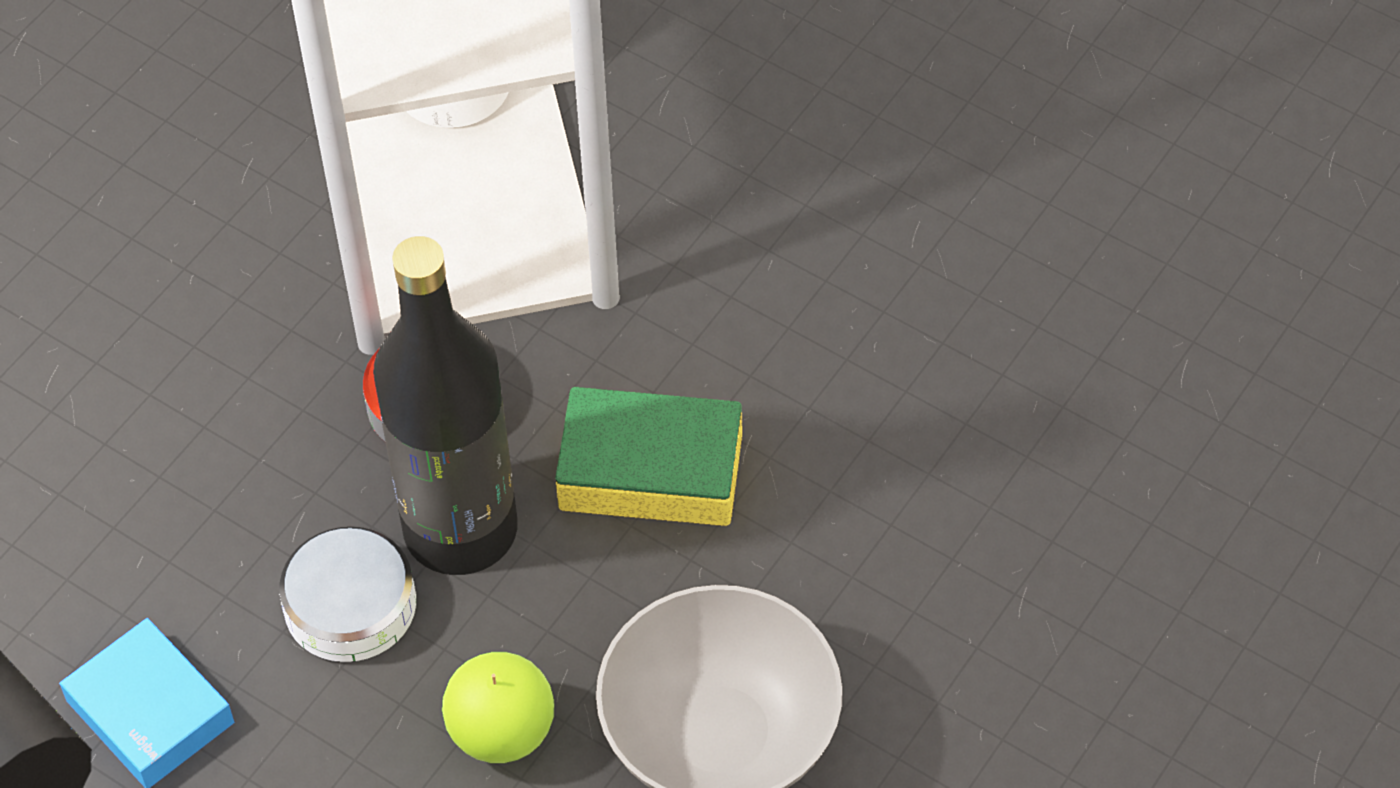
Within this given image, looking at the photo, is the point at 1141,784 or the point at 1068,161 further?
the point at 1068,161

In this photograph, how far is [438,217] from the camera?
85.54 inches

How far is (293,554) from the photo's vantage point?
199.5 cm

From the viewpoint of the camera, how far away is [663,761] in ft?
6.360

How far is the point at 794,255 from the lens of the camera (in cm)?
216.1

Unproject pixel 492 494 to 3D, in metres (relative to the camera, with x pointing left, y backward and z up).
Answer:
(0.131, -1.963, -0.064)

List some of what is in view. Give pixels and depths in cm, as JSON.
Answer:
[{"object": "box", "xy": [147, 703], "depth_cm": 194.5}, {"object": "sponge", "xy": [649, 456], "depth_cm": 202.5}]

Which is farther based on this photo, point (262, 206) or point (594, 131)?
point (262, 206)

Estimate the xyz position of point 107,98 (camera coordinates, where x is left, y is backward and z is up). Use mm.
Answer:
(429, -2248, 214)

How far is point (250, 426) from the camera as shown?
2.090 meters

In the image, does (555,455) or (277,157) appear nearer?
(555,455)

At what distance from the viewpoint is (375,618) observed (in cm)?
196.6

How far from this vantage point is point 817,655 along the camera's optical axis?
6.363 feet

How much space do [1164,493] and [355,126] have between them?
63.3 centimetres

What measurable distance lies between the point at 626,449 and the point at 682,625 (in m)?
0.132

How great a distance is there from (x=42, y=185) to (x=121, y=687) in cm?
43.1

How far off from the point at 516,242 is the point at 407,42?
0.246 m

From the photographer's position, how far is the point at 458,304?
83.91 inches
